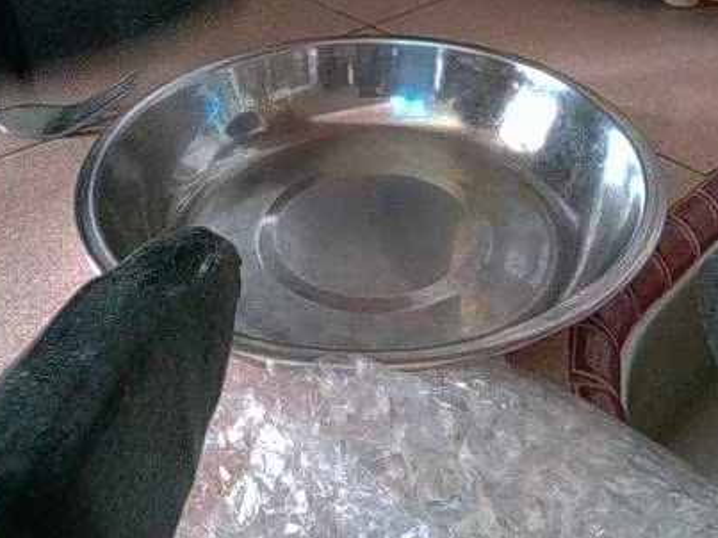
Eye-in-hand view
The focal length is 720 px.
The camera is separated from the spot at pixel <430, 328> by 7.7 inches.
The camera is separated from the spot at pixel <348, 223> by 9.1 inches.
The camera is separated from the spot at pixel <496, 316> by 7.8 inches.
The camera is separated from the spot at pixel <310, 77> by 10.3 inches.
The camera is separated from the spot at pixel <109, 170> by 7.9 inches.
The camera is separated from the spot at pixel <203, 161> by 9.8 inches.
